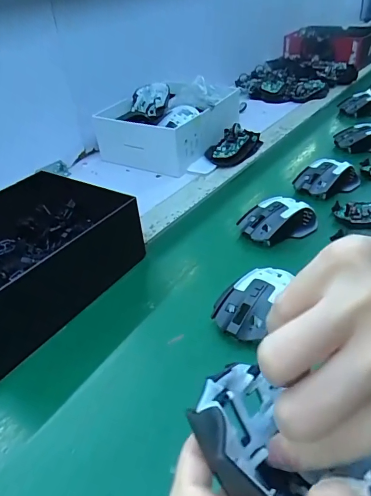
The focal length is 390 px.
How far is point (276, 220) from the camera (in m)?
0.51
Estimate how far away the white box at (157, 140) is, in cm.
79.1
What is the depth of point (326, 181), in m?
0.59
